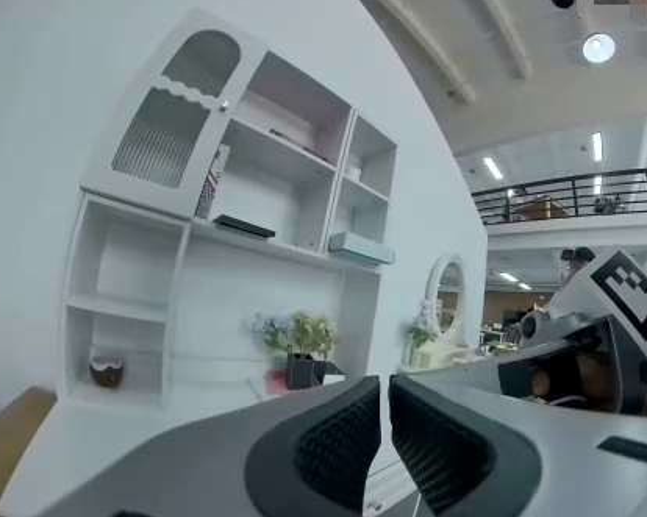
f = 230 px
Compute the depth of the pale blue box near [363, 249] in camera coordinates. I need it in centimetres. Somewhere near 80.1 centimetres.
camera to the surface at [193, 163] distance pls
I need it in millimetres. Roughly 590 millimetres from the viewpoint.
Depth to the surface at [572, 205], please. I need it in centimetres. That's 259.5 centimetres.
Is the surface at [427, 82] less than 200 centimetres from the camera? No
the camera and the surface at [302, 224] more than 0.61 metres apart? Yes
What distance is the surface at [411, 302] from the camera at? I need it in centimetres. That's 145.2 centimetres.
